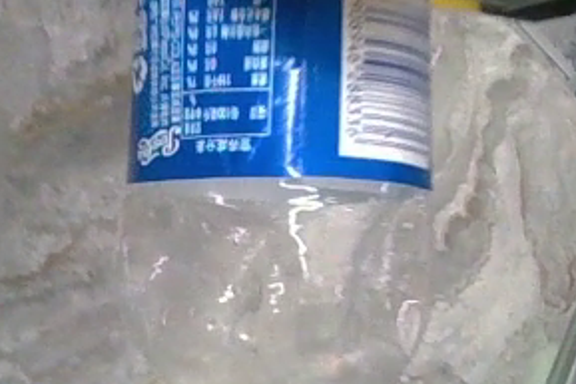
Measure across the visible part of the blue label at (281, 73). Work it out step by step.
Real span ≈ 5.5 cm
Endpoints: (134, 70), (429, 76)
Span in pixels = √((429 − 134)² + (76 − 70)²) = 295 px
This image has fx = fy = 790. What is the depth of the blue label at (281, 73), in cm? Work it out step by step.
Distance = focal length × real span / span in pixels = 790 × 5.5 / 295 = 14.7 cm
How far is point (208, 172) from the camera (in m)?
0.14
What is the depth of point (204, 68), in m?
0.14
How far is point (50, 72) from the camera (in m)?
0.39
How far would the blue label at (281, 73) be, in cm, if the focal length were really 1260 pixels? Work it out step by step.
Distance = focal length × real span / span in pixels = 1260 × 5.5 / 295 = 23.5 cm
